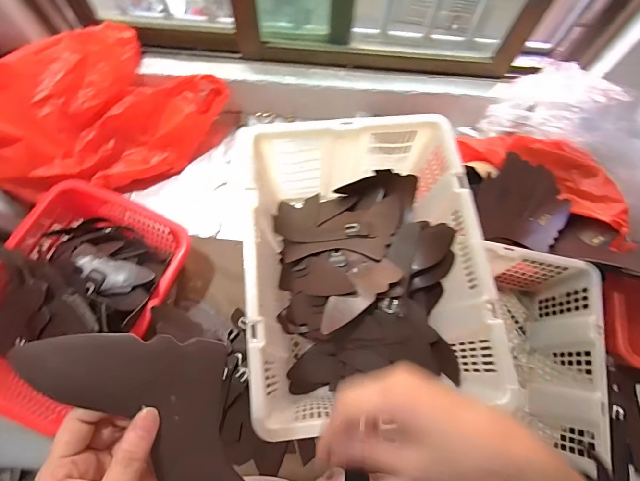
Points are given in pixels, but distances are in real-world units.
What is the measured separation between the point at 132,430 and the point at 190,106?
2.396ft

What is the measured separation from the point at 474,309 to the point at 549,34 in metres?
0.815

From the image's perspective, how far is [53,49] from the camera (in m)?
0.683

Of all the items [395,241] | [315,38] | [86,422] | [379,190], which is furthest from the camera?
[315,38]

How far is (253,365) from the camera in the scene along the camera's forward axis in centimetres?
38.9

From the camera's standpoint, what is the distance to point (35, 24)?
0.749 m

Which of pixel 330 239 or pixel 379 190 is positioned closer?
pixel 330 239

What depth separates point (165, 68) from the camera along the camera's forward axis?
32.23 inches

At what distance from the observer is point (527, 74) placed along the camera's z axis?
767 millimetres

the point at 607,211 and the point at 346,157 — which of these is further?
the point at 607,211

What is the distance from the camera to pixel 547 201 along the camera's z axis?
742 mm

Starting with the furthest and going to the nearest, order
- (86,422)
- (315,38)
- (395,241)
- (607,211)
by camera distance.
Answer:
(315,38)
(607,211)
(395,241)
(86,422)

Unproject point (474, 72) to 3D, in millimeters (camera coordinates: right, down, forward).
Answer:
(356, -386, 821)

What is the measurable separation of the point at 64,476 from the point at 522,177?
2.679 feet

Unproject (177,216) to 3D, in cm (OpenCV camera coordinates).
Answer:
(-32.7, -5.4, 81.7)

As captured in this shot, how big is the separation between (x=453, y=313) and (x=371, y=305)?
0.387ft

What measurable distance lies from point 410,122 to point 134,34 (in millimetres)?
652

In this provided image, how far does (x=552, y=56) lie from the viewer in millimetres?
897

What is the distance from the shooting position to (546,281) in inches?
27.51

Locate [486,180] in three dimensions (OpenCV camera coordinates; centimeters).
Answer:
(33.6, -12.1, 71.9)

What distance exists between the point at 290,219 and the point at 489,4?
667mm

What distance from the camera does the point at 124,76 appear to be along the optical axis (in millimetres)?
773

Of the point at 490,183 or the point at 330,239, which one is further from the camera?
the point at 490,183
